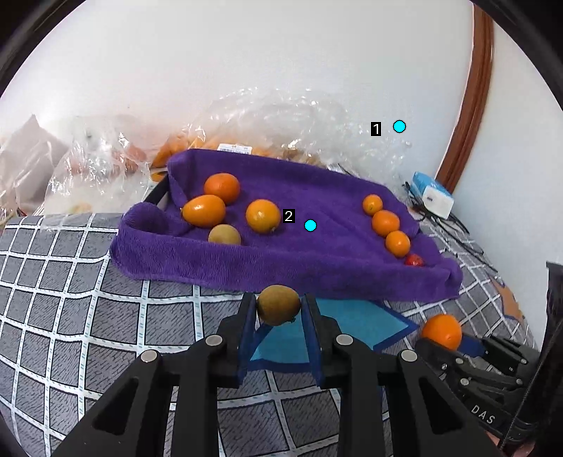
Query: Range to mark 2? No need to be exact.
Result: The depth is 24 cm.
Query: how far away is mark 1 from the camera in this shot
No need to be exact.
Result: Roughly 43 cm.
